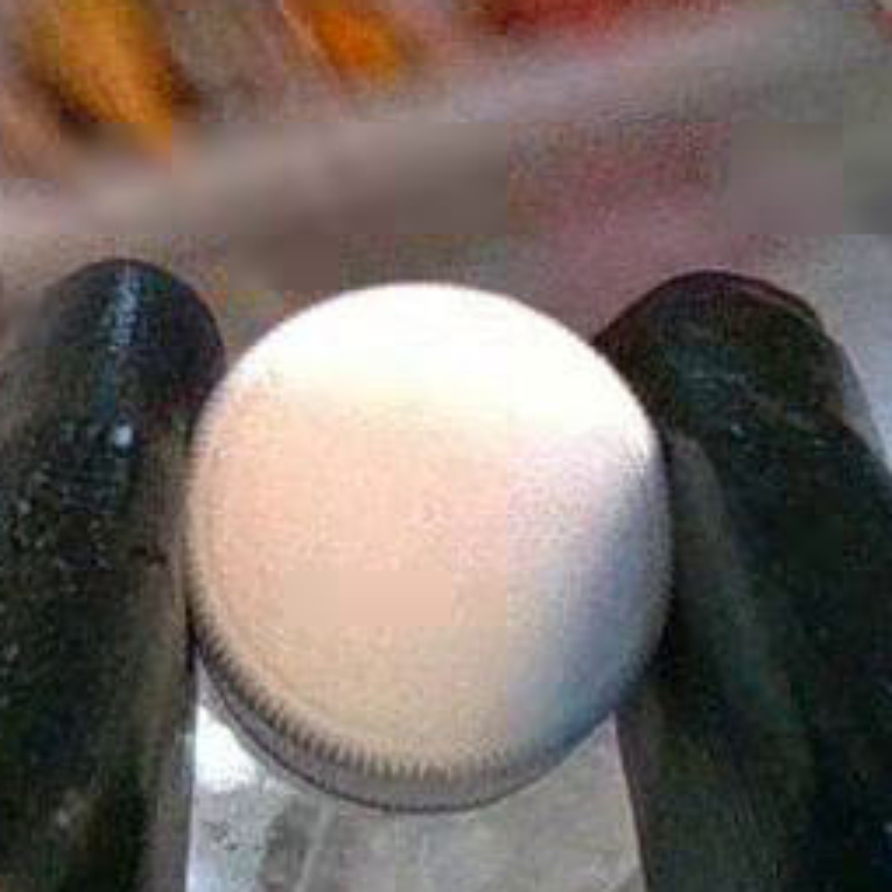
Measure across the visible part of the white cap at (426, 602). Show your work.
True size ≈ 2.9 cm
Endpoints: (426, 285), (426, 806)
Apparent size = 806 - 285 = 521 px
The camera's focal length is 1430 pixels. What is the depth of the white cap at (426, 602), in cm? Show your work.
Depth = focal length * true size / apparent size = 1430 * 2.9 / 521 = 8.0 cm
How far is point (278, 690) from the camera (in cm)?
7.7
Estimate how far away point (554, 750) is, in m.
0.076
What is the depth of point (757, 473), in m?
0.074
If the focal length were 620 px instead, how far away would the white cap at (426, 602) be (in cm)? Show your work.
Depth = focal length * true size / apparent size = 620 * 2.9 / 521 = 3.5 cm
